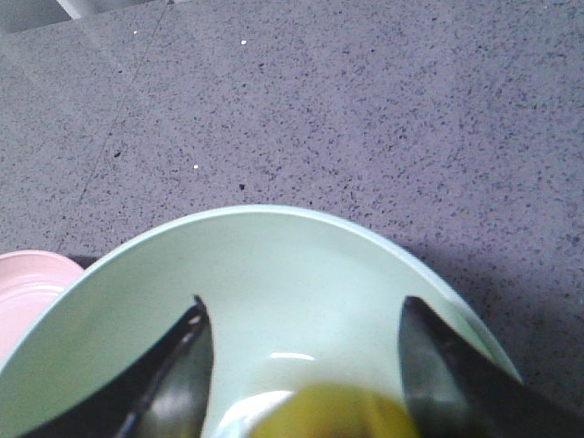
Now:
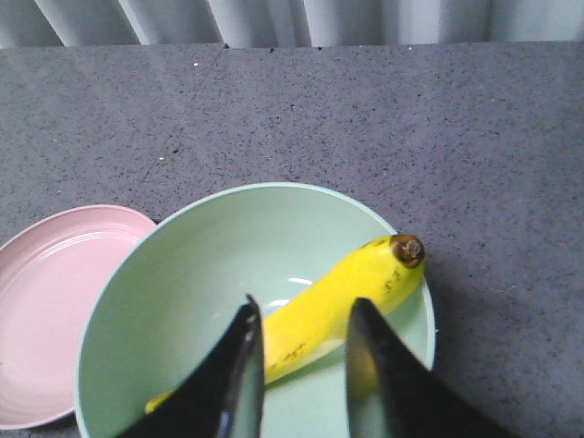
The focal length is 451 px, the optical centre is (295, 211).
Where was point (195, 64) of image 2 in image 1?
[134, 32]
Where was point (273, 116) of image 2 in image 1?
[239, 85]
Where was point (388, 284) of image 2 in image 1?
hidden
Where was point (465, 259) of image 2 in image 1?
[552, 266]
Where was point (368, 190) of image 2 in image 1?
[382, 173]
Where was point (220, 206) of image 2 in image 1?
[140, 260]
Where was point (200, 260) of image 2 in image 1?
[132, 342]
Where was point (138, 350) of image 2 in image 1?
out of view
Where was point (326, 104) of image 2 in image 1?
[307, 55]
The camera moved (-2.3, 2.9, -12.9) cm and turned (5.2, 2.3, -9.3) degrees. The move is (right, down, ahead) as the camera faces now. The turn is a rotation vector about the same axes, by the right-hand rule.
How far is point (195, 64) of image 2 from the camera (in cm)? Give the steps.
Match in image 1: (134, 32)
Lens distortion: small
Corrected for the turn = (134, 32) rotated by (-5.2, -2.3, 9.3) degrees = (147, 51)
Shift in x = 147 - 195 = -48 px
Pixels from centre = 147 - 295 = -148 px
Depth = (focal length * move right - pixels from centre * move ahead) / shift = (451 * (-2.3) - (-148) * (-12.9)) / (-48) = (-1037.3 - 1909.2) / (-48) = -2946.5 / (-48) = 61.4 cm
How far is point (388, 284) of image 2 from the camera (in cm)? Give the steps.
Match in image 1: hidden, so can't triangulate
Depth by eye: about 23.3 cm
